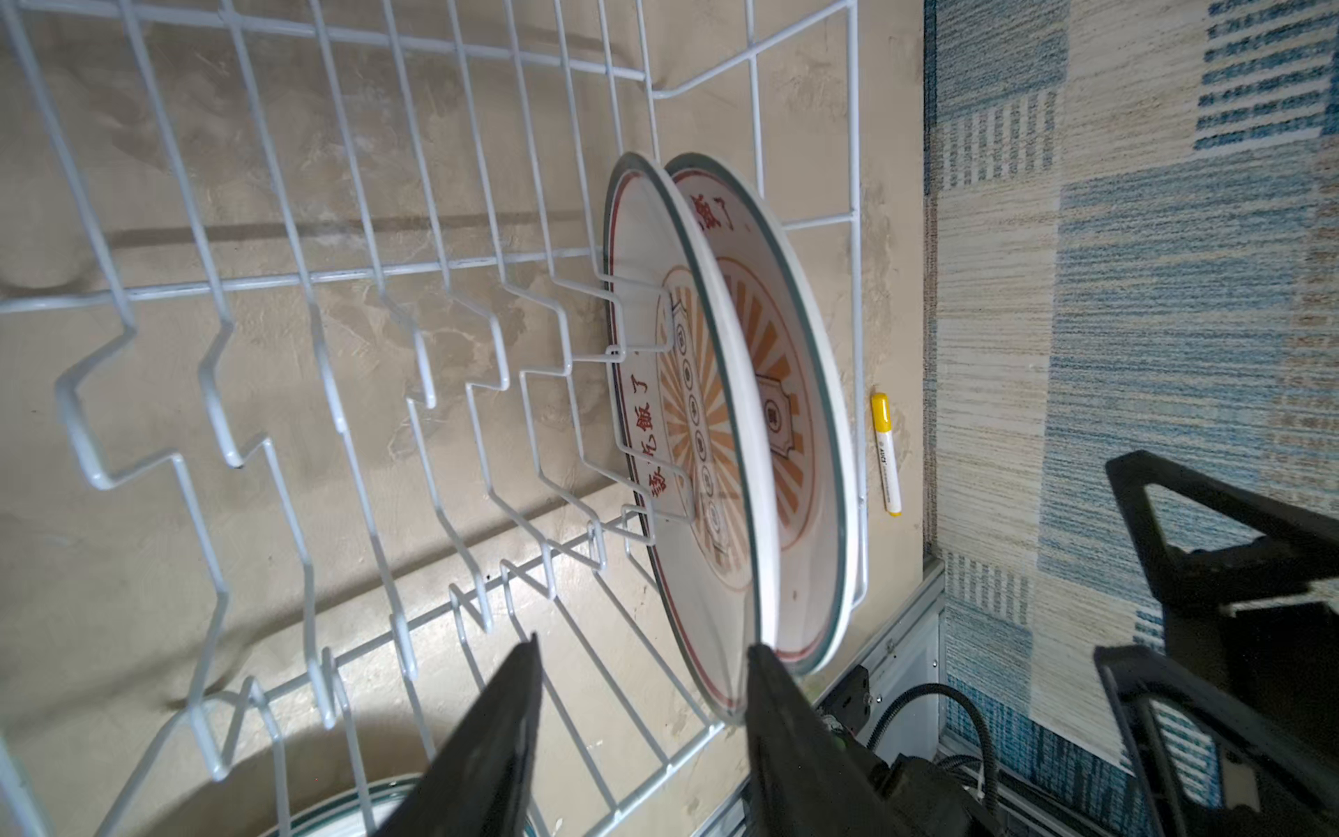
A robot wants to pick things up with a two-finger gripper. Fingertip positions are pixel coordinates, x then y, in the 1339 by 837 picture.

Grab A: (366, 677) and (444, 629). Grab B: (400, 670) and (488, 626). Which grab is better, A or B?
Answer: A

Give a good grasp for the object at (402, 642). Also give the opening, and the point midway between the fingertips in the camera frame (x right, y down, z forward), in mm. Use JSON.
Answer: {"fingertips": [[338, 661], [457, 618]], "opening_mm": 53, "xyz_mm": [-119, 108, 231]}

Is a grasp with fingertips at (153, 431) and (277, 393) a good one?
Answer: Yes

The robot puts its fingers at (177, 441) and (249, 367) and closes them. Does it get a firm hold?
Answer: No

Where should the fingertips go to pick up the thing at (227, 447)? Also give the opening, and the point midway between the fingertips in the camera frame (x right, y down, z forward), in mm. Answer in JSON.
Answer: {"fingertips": [[174, 431], [262, 409]], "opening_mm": 27, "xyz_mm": [-165, 6, 182]}

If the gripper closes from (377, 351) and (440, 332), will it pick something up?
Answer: Yes

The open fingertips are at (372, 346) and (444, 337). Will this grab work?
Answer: Yes

